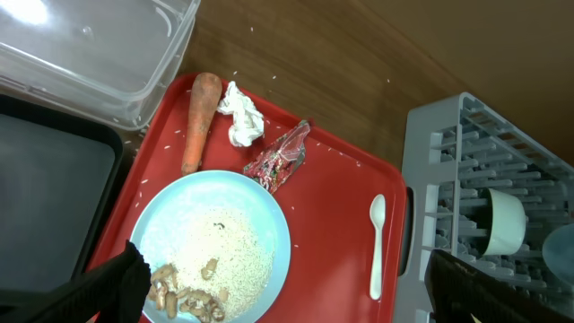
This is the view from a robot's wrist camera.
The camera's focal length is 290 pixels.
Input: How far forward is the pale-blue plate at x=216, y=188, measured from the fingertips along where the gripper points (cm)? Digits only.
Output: 23.4
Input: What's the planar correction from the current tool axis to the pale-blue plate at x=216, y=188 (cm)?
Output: left: 8.7; down: 11.3
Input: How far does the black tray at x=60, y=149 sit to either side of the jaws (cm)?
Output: left: 23.3
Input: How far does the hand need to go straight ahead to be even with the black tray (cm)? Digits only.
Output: 19.9
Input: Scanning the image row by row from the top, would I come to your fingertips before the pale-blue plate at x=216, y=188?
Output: no
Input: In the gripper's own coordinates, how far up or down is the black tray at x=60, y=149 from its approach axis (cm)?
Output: down: 4.6
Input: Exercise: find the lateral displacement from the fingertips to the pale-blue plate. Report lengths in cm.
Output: left: 8.7
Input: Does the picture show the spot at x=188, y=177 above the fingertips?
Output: yes
